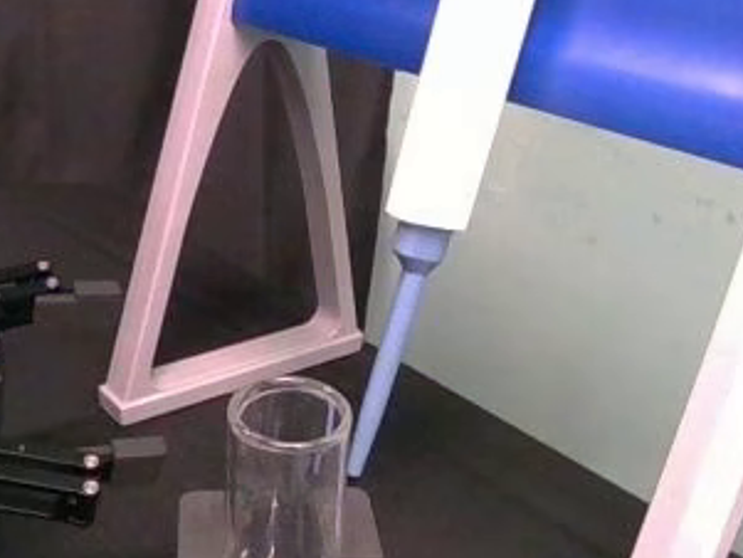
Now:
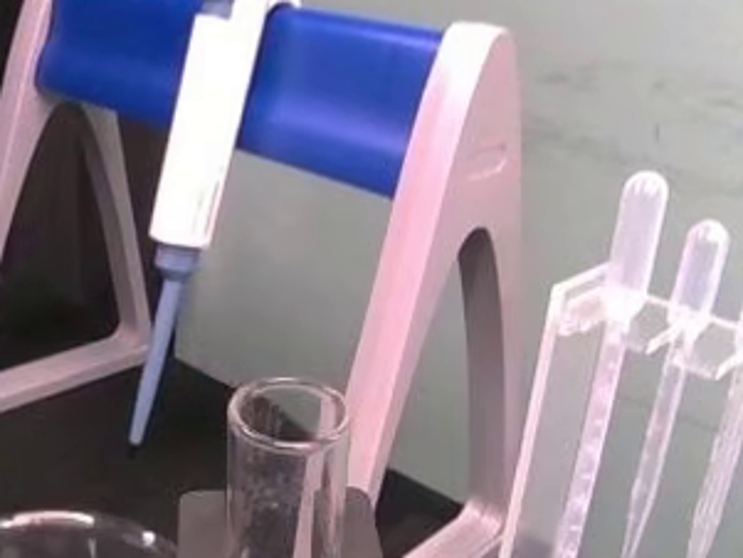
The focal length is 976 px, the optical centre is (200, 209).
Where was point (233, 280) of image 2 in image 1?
hidden
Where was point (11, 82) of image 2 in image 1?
[203, 17]
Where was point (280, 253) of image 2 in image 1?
[494, 227]
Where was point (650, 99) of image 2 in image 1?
out of view
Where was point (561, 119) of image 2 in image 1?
out of view
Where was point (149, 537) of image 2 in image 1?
out of view
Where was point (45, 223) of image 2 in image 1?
[228, 185]
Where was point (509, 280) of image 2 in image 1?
out of view
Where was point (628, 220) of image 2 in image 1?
out of view
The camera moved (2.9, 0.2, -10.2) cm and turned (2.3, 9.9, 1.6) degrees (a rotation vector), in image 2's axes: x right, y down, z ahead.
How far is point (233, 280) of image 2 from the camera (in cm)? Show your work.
Match in image 1: hidden, so can't triangulate
Depth by eye ≈ 105.7 cm
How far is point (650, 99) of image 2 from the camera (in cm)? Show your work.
Match in image 1: out of view, so can't triangulate
Depth by eye ≈ 71.5 cm
